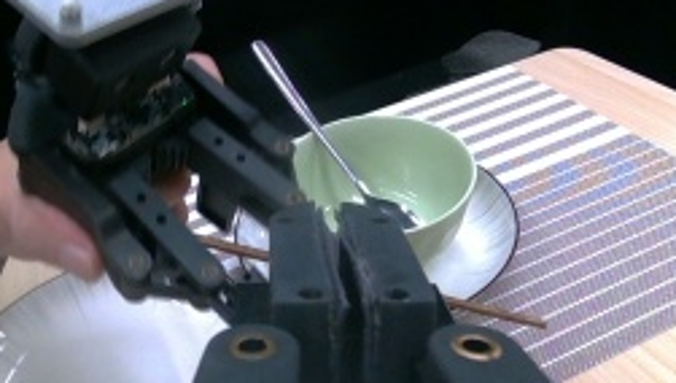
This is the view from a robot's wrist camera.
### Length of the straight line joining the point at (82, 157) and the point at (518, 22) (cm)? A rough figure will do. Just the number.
179

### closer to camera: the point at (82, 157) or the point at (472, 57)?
point at (82, 157)

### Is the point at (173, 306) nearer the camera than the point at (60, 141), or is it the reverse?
point at (60, 141)

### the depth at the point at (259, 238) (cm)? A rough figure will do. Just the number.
39

